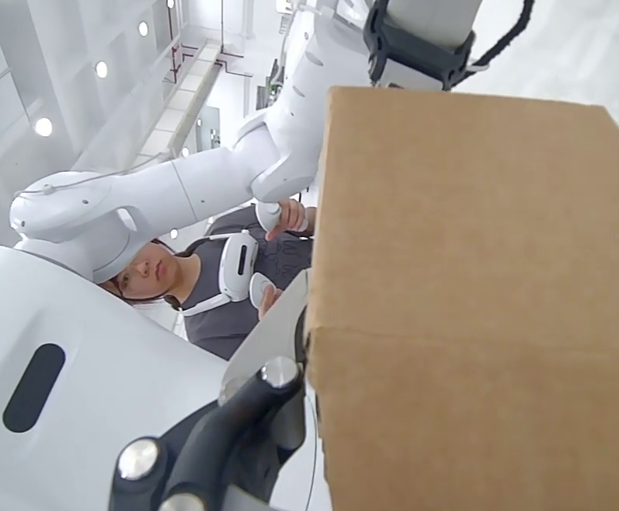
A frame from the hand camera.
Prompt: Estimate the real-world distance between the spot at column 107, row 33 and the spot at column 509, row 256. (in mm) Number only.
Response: 6803

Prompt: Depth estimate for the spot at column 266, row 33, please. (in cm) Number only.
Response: 641.3

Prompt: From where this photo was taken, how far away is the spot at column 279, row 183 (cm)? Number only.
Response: 46.9

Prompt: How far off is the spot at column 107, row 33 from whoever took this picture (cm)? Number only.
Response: 532.4

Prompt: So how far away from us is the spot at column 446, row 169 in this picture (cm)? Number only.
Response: 8.1

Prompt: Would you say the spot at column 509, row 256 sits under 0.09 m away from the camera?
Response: yes

